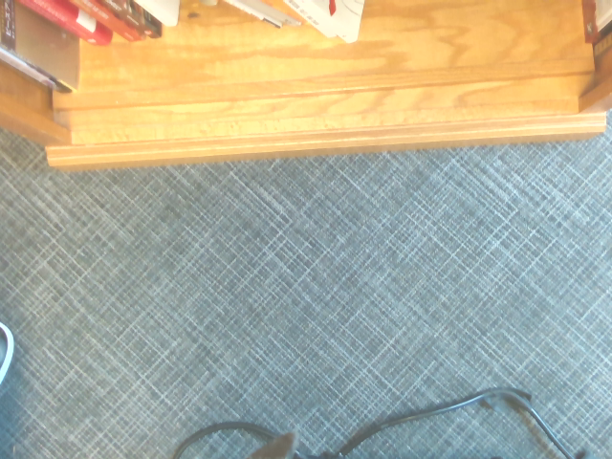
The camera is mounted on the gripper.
[request] What's the spatial distance between the spot at (386, 320) and the spot at (448, 419)?
[A] 0.099 metres
[B] 0.050 metres
[reply] [B]
[request] distance from the spot at (431, 154) to the spot at (588, 323)?
[A] 0.340 metres
[B] 0.227 metres
[C] 0.101 metres
[D] 0.152 metres
[reply] [C]
[request] What's the camera depth reading for the spot at (588, 323)?
[A] 0.455 metres
[B] 0.258 metres
[C] 0.146 metres
[reply] [B]
[request] What is the depth value of the spot at (326, 411)?
[A] 0.889 metres
[B] 0.258 metres
[C] 0.479 metres
[reply] [B]
